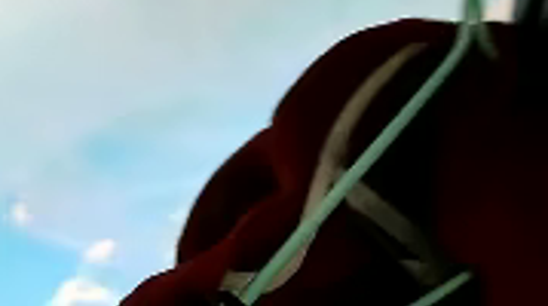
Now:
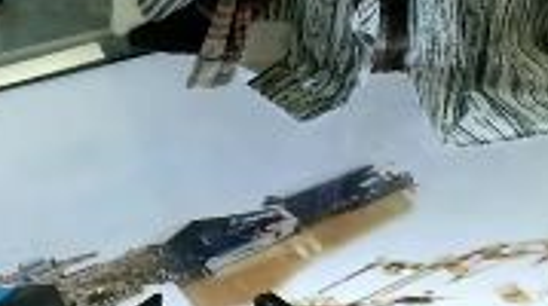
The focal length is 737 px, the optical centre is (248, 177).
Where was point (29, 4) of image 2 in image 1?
out of view
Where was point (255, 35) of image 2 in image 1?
out of view
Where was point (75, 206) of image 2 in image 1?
out of view
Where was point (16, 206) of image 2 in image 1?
out of view
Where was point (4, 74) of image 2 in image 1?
out of view
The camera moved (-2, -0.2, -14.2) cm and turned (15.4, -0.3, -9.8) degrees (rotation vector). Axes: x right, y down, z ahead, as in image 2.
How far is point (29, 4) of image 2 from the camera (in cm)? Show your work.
In image 1: out of view, so can't triangulate
Depth ≈ 162.0 cm
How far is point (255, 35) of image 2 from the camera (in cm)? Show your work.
In image 1: out of view, so can't triangulate
Depth ≈ 77.7 cm
